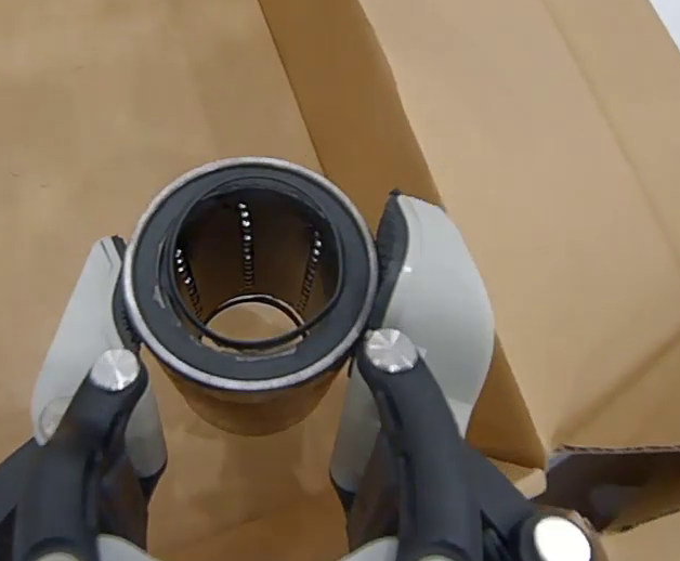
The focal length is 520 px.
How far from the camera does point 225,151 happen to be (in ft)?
0.73

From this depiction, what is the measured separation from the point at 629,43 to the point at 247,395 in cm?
34.9

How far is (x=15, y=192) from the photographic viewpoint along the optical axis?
0.634 ft

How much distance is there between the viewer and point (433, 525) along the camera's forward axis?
69 millimetres

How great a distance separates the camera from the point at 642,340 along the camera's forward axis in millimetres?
236

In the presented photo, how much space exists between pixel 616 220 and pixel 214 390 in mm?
242

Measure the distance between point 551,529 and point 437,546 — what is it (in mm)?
20

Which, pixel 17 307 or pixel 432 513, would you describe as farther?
pixel 17 307

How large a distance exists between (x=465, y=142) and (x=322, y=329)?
4.69 inches

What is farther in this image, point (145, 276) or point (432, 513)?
point (145, 276)

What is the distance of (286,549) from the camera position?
0.17m

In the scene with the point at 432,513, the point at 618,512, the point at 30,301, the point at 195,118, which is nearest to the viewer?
the point at 432,513

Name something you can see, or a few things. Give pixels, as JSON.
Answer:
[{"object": "bearing", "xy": [246, 399]}]

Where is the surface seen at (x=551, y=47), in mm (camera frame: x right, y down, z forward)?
(122, -135, 303)

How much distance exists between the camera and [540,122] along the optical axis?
24.2 centimetres

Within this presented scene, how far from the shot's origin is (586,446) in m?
0.17

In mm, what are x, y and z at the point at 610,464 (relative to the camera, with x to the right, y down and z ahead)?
(80, 55, 168)

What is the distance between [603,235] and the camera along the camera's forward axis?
24.4cm
